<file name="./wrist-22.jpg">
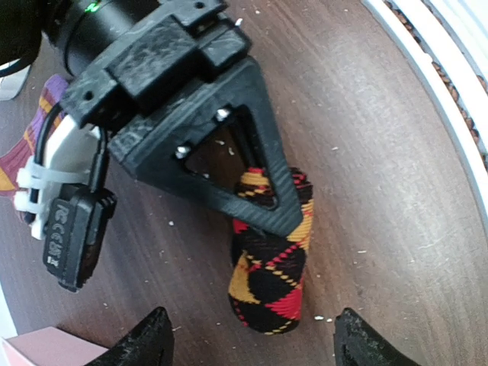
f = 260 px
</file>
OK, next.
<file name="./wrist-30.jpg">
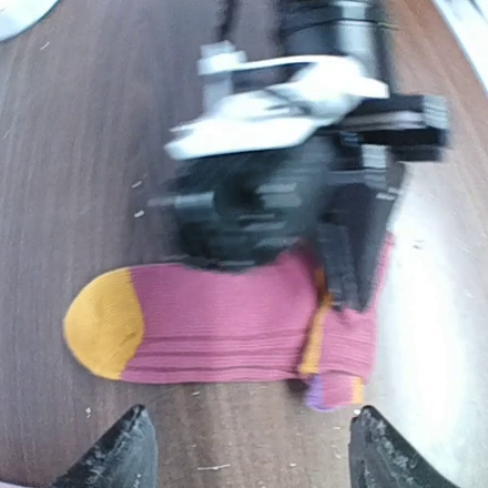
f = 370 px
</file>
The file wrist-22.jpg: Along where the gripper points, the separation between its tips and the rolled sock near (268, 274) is 0.028 m.
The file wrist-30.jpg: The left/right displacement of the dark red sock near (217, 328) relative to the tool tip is 0.020 m left.
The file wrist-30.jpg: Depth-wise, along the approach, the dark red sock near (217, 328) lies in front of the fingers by 0.100 m.
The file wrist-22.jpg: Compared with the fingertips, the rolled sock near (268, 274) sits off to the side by 0.007 m right.
